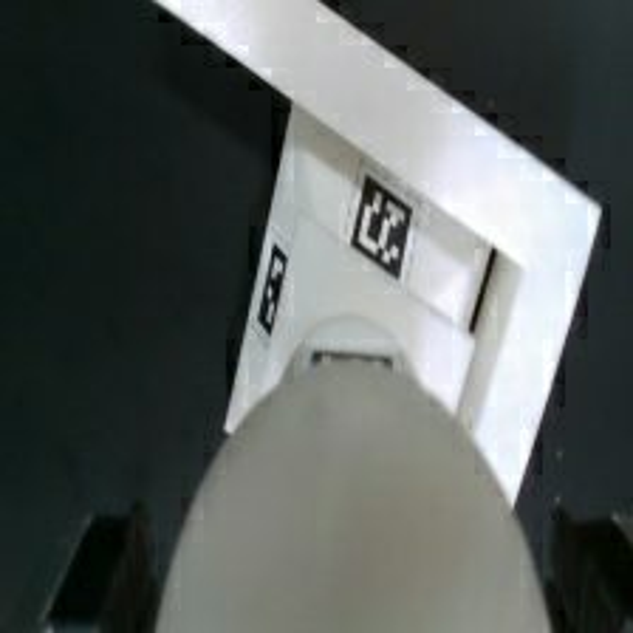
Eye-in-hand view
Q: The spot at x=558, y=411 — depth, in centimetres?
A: 19 cm
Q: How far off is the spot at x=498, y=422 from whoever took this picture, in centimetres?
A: 16 cm
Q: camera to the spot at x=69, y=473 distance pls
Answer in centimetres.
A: 21 cm
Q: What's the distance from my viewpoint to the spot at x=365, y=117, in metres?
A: 0.15 m
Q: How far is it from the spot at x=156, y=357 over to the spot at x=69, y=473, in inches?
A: 2 in
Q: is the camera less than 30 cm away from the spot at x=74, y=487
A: yes
